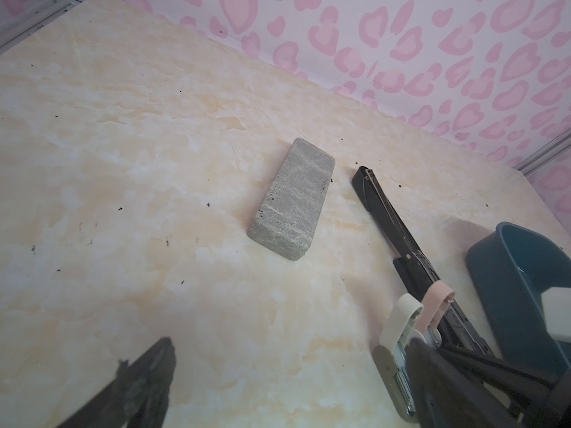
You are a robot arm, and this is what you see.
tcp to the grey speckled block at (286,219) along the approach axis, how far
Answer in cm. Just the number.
16.2
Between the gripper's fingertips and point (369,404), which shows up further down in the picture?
point (369,404)
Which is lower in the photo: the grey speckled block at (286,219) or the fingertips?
the fingertips
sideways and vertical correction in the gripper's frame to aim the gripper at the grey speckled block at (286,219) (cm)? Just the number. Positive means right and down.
[0.1, 3.1]
